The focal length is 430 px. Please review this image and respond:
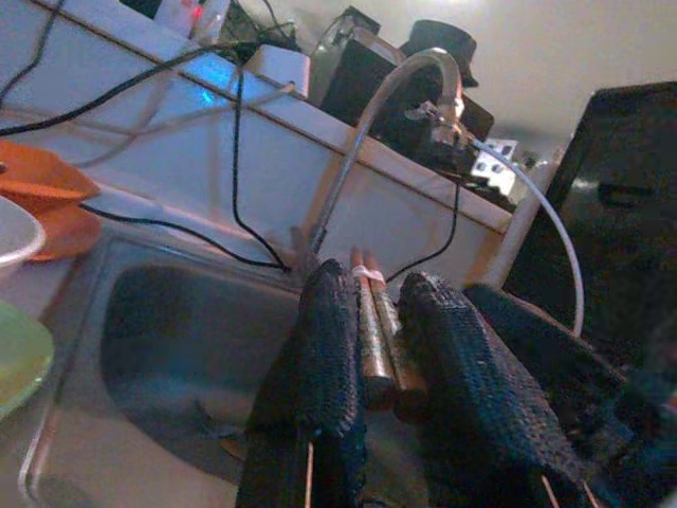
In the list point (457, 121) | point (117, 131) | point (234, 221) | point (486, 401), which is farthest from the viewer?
point (234, 221)

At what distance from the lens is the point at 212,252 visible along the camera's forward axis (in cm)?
55.4

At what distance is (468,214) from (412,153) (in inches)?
5.94

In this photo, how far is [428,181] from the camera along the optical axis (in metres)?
0.677

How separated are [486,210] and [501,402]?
73.8 cm

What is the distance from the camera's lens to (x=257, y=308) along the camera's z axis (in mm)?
526

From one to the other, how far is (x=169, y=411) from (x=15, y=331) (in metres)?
0.311

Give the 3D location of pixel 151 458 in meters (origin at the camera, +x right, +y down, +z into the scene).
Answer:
(-0.085, 0.089, 0.187)

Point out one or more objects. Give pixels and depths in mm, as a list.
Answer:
- chopsticks [372,338]: 81 mm
- faucet hose [372,107]: 557 mm

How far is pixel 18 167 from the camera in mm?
381

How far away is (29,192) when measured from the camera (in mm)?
279

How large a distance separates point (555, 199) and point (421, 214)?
8.01 inches

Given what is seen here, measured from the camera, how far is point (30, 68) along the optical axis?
0.435 meters

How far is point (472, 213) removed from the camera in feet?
2.432

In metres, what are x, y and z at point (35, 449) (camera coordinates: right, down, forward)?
(-0.120, 0.075, 0.165)

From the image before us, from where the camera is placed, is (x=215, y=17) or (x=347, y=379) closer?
(x=347, y=379)

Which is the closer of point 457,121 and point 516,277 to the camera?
point 457,121

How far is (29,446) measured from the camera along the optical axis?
165mm
